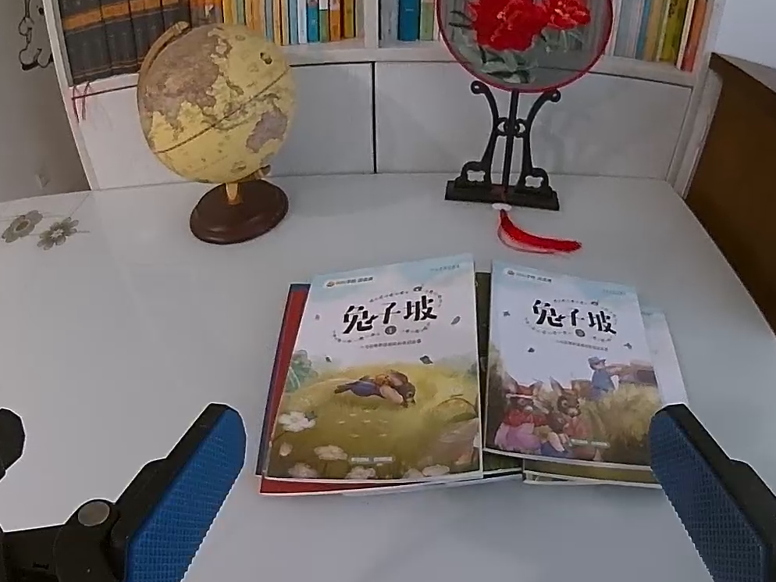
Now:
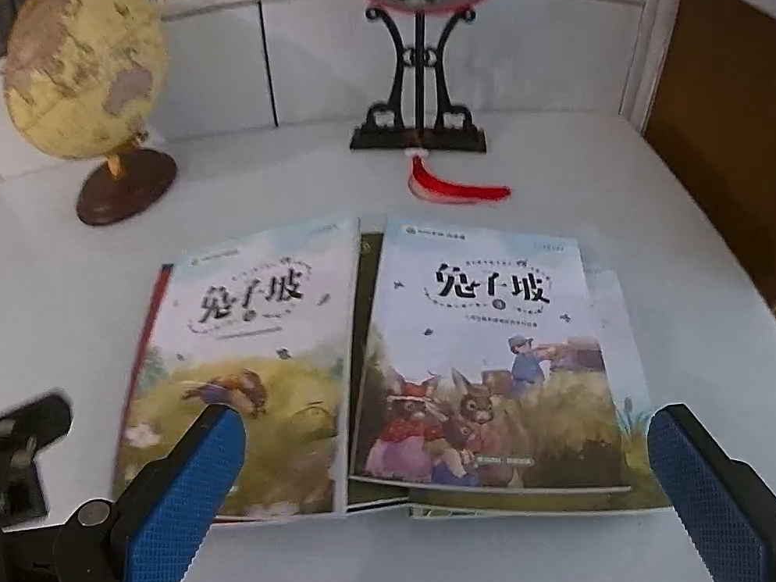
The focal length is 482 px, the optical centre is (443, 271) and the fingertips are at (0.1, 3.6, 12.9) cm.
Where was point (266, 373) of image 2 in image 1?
[412, 374]
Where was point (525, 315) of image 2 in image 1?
[599, 342]
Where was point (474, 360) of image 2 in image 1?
[564, 372]
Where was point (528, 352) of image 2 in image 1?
[603, 369]
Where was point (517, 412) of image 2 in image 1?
[596, 410]
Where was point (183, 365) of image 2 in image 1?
[332, 366]
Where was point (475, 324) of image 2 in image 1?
[564, 346]
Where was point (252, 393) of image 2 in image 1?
[401, 388]
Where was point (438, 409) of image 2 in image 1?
[542, 405]
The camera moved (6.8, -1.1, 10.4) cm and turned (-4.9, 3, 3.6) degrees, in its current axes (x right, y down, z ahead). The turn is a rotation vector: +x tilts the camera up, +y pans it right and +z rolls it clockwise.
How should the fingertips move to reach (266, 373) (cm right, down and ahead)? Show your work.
In image 1: (412, 374)
Lens distortion: too large to triangulate
Estimated depth ≈ 27.9 cm
Right of the camera ≈ -10.9 cm
Down from the camera ≈ 6.4 cm
From the fingertips = (right, down, depth) - fingertips = (-10.9, 6.4, 27.9) - (0.1, 3.6, 12.9) = (-11.0, 2.8, 15.0) cm
Between the fingers? no
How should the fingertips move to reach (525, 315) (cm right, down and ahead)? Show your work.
In image 1: (599, 342)
Lens distortion: too large to triangulate
Estimated depth ≈ 34.7 cm
Right of the camera = (x - centre x) · depth / focal length = (525 - 443) · 34.7 / 482 = 5.9 cm
Down from the camera = (y - centre y) · depth / focal length = (315 - 271) · 34.7 / 482 = 3.2 cm
From the fingertips = (right, down, depth) - fingertips = (5.9, 3.2, 34.7) - (0.1, 3.6, 12.9) = (5.8, -0.4, 21.8) cm
Between the fingers? no
